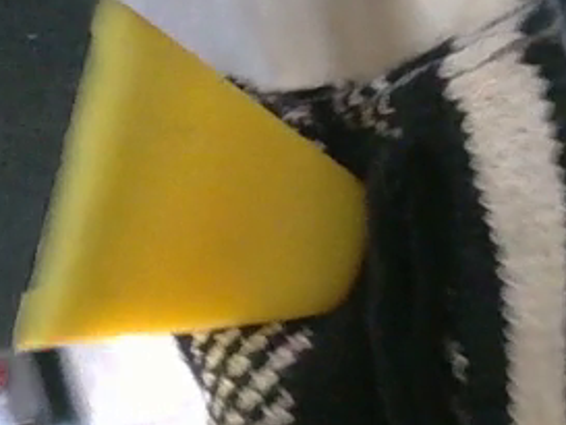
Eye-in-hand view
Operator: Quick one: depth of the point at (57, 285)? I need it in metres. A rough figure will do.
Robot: 0.08 metres
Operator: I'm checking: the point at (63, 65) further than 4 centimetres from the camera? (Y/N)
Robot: Y
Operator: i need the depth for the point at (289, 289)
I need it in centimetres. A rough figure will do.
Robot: 9 centimetres
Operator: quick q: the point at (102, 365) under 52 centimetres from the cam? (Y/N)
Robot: Y
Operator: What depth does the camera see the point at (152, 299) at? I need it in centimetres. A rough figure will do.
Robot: 8 centimetres
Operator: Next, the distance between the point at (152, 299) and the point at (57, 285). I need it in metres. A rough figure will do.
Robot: 0.01 metres
